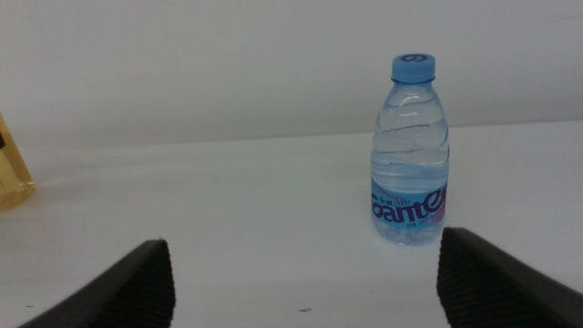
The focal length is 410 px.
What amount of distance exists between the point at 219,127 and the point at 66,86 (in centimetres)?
24.1

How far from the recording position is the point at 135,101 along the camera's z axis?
0.649m

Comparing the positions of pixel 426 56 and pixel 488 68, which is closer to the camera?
pixel 426 56

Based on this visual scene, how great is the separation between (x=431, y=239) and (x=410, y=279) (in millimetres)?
42

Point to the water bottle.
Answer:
[411,156]

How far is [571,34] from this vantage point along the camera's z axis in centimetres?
58.1

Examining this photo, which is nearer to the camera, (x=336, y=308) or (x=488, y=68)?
(x=336, y=308)

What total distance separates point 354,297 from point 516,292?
0.266m

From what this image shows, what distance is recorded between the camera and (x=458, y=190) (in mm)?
450

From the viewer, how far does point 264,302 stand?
0.335 metres

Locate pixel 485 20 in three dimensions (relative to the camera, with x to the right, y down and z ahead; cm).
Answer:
(27.8, -20.3, 57.6)

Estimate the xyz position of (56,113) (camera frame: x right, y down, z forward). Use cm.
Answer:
(-36.6, -8.4, 66.1)

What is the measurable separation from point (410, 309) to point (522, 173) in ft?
0.831

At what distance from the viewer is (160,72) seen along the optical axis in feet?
2.050

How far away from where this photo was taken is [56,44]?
0.608 meters

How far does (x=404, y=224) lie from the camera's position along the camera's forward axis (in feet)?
1.112

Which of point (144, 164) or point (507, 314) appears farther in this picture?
point (144, 164)

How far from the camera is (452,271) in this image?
0.109 metres
